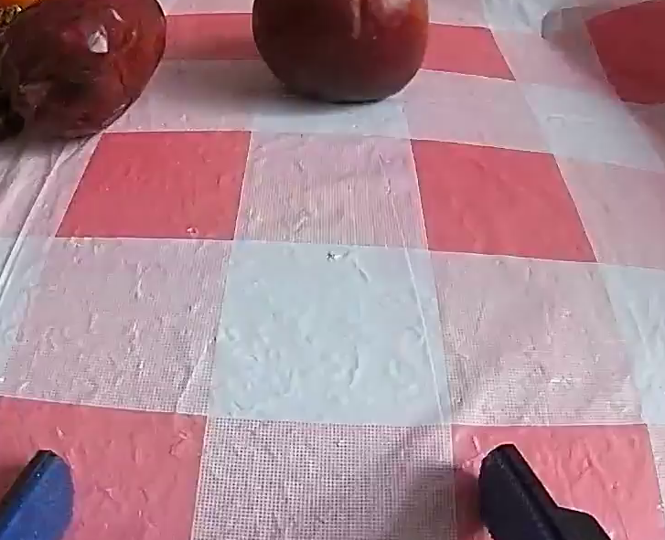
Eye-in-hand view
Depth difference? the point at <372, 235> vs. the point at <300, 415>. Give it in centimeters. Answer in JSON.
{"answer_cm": 4.0}
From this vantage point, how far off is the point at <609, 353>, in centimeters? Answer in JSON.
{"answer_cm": 14.5}
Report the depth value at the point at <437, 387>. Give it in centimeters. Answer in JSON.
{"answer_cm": 13.5}
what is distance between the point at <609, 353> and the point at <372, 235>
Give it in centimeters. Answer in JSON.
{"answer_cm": 7.8}
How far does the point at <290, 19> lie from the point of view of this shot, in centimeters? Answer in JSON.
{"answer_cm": 18.5}
